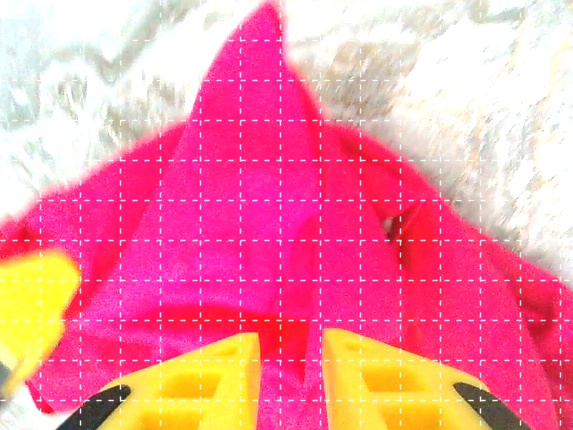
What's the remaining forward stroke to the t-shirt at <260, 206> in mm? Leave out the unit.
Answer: 69
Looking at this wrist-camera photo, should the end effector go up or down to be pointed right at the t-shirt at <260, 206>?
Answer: up
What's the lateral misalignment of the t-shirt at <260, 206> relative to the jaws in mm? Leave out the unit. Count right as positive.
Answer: -13
